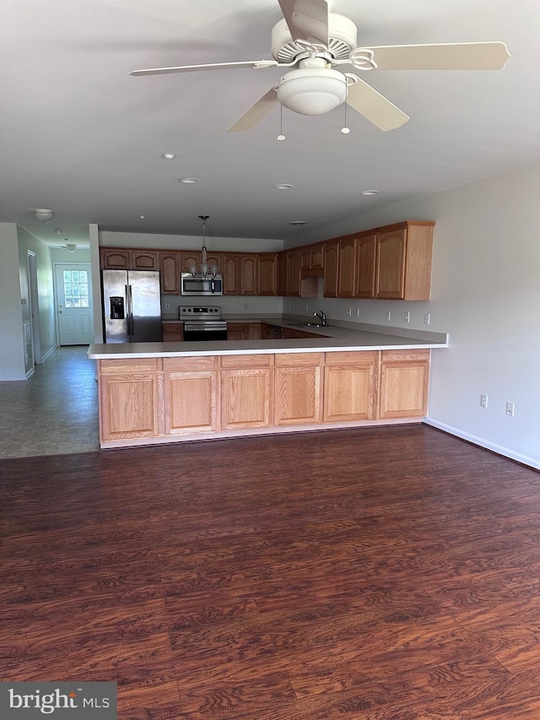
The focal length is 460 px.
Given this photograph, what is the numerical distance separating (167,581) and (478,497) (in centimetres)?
211

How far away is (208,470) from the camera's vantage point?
352cm

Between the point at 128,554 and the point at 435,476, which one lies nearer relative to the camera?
the point at 128,554

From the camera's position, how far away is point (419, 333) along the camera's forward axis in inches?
192

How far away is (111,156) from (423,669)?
349 centimetres

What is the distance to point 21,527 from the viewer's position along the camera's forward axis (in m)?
2.62

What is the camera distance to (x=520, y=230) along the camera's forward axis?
11.8 ft

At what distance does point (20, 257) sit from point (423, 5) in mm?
6835

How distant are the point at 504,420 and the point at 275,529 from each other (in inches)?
91.5

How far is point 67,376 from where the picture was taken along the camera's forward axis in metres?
7.33

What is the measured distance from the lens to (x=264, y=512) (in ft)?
9.36

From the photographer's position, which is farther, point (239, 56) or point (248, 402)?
point (248, 402)

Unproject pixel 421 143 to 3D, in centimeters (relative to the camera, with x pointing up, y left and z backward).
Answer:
(142, -100, -305)

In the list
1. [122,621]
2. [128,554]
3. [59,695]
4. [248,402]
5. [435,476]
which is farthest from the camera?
[248,402]

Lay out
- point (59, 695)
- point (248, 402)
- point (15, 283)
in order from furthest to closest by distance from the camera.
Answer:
point (15, 283) > point (248, 402) > point (59, 695)

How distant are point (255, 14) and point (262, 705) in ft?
7.78

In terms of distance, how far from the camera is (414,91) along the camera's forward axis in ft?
7.45

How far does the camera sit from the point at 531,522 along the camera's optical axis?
2.77m

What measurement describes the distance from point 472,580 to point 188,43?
2.68 m

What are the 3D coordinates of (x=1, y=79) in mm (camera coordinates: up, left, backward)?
(1305, 1252, -2154)

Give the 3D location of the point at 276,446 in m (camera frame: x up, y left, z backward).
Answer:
(-0.77, -0.06, -4.12)

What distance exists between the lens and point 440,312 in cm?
456

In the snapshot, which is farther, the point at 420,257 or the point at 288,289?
the point at 288,289
